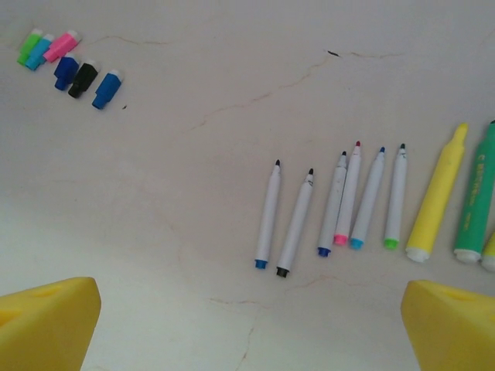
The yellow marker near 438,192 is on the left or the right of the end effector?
Right.
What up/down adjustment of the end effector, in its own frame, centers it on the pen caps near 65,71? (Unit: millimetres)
Up 40 millimetres.
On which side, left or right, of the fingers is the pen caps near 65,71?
Left.
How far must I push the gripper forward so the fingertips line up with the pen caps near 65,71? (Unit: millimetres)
Roughly 242 millimetres.
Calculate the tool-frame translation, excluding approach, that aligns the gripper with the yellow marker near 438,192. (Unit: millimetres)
Right 140 millimetres, then down 33 millimetres.
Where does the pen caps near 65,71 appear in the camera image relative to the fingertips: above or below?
Above.
